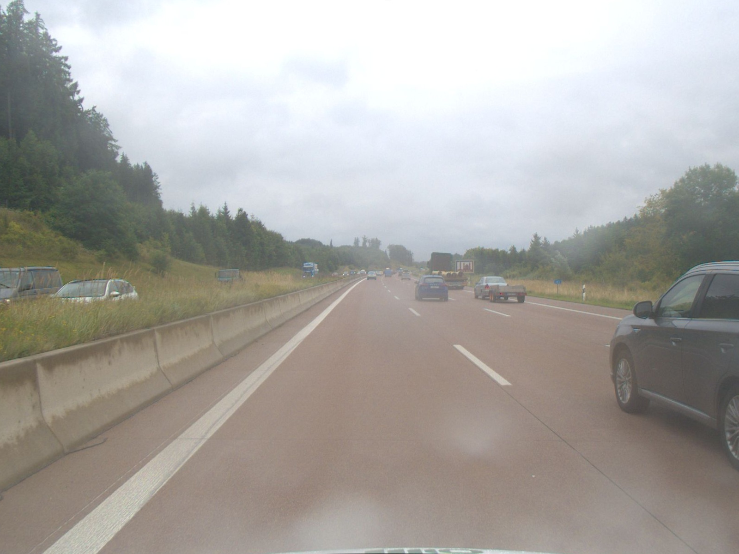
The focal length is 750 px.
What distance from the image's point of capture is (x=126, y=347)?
8498 mm

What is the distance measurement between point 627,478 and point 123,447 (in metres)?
4.29

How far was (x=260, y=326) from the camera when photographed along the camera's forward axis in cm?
1857

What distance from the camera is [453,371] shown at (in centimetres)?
1199

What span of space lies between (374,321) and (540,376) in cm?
1339

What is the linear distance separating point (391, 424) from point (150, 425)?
2.45 metres

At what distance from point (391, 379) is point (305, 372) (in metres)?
1.42

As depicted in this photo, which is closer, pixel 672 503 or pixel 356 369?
pixel 672 503

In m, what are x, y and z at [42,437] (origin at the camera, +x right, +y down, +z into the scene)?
(-2.64, 1.23, 6.09)

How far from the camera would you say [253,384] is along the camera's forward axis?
10.6 meters

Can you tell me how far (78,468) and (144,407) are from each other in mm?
2500

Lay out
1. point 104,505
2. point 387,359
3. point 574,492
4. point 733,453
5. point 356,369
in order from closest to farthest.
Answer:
point 104,505 → point 574,492 → point 733,453 → point 356,369 → point 387,359

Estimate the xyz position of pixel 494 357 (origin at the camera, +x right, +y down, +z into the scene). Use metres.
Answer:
(2.41, 1.46, 14.27)

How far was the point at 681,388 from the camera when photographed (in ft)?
23.5

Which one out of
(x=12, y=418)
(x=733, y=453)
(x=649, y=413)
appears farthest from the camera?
(x=649, y=413)

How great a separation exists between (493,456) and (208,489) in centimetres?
245

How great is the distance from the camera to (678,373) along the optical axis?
7.27 m

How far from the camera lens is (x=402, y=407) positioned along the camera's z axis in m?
8.71

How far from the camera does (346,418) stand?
8070 mm

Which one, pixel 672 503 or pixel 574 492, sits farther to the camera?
pixel 574 492

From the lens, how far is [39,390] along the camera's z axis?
6.27m

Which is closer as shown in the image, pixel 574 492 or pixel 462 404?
pixel 574 492

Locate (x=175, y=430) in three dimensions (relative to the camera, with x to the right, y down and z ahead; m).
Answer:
(-1.91, 1.45, 7.43)
